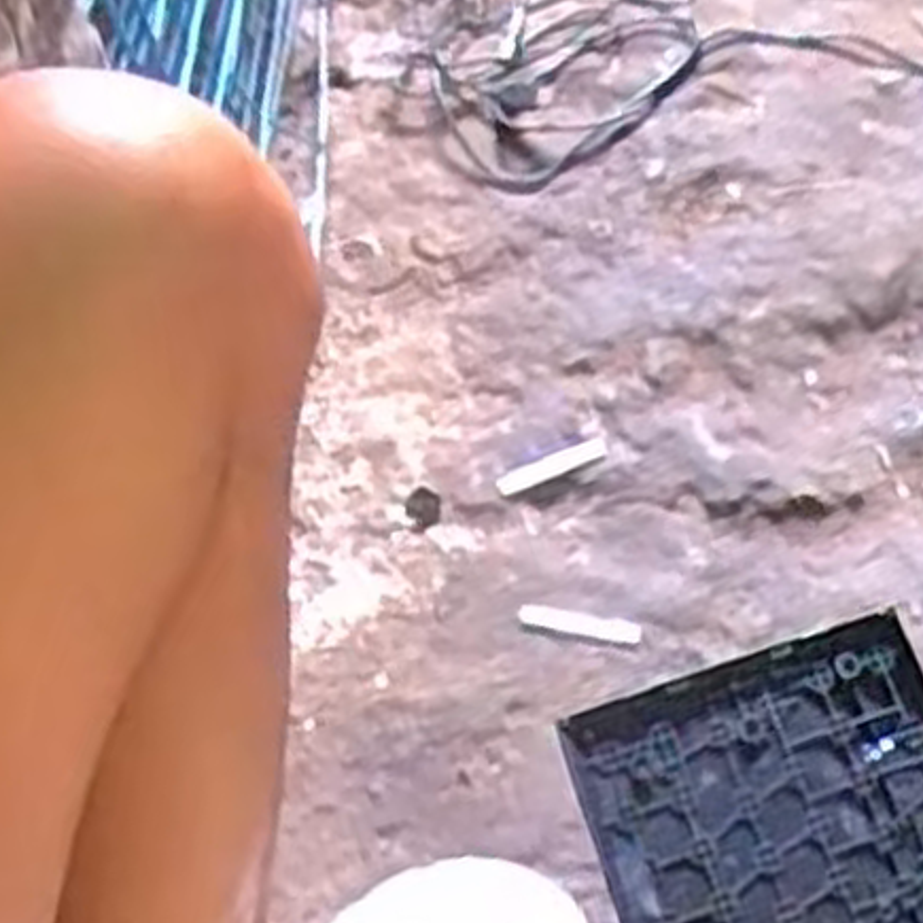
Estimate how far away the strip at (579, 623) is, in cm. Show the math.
Opposite edges: (516, 614), (642, 637)
Real size ≈ 6.6 cm
Size in the image = √((642 − 516)² + (637 − 614)²) = 128 px
Focal length ≈ 1570 px
Depth = focal length × real size / size in the image = 1570 × 6.6 / 128 = 81.0 cm
